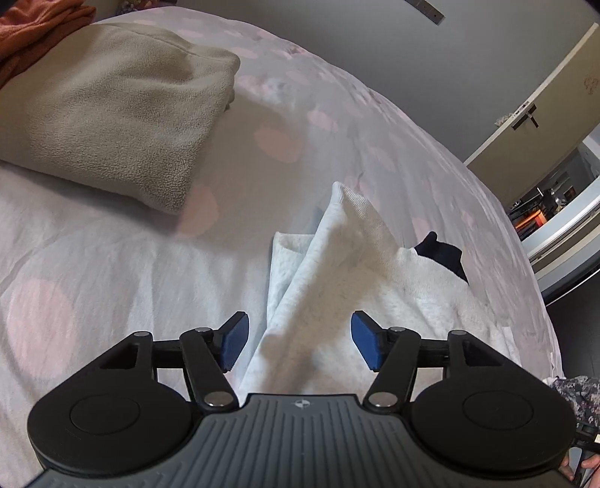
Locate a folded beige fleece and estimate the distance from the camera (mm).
(113, 105), 193 mm

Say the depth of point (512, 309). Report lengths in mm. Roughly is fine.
540 mm

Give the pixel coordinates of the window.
not in frame

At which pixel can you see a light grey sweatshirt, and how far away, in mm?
(338, 285), 265 mm

